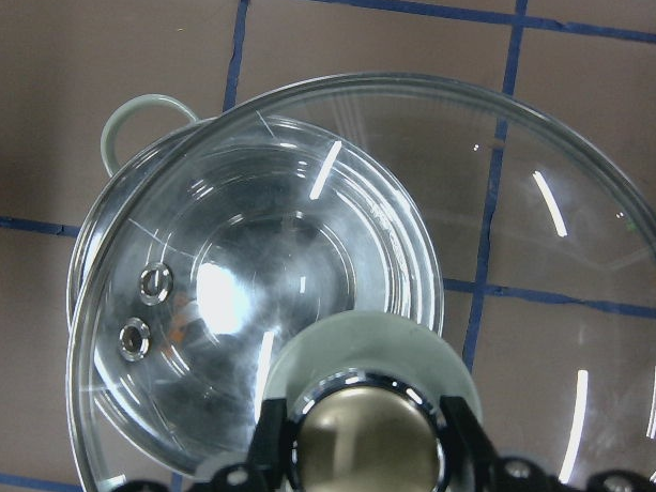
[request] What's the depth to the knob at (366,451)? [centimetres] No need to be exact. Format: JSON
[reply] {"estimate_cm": 13}
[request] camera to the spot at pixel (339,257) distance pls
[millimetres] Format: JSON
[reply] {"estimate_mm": 290}
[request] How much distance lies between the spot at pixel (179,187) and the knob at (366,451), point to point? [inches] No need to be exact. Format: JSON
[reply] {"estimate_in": 6}
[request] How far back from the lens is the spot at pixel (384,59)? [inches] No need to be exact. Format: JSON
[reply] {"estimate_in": 17}
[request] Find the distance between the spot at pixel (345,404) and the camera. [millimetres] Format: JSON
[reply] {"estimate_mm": 135}
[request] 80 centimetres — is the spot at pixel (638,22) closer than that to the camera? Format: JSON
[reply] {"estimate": true}
